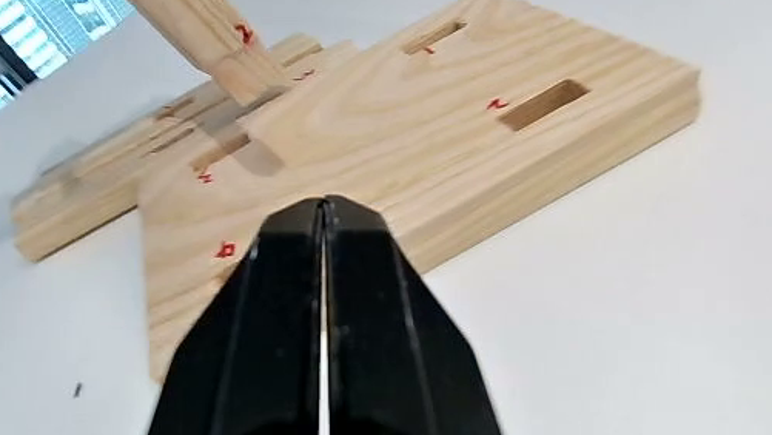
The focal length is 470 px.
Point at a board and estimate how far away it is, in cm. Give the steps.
Position in the image: (492, 107)
Opposite edges: (145, 255), (651, 50)
Size in pixels = sqrt((651 - 145)^2 + (255 - 50)^2) = 546 px
Real size: about 24.6 cm
Depth = focal length * real size / size in pixels = 470 * 24.6 / 546 = 21.2 cm
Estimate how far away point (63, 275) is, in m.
0.283
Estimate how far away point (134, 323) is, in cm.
23.2
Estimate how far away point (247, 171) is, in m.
0.241
